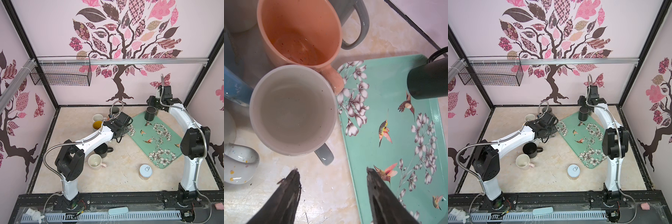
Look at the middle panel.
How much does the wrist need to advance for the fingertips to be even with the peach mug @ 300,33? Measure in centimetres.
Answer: Roughly 16.1cm.
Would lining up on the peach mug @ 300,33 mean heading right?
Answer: Nope.
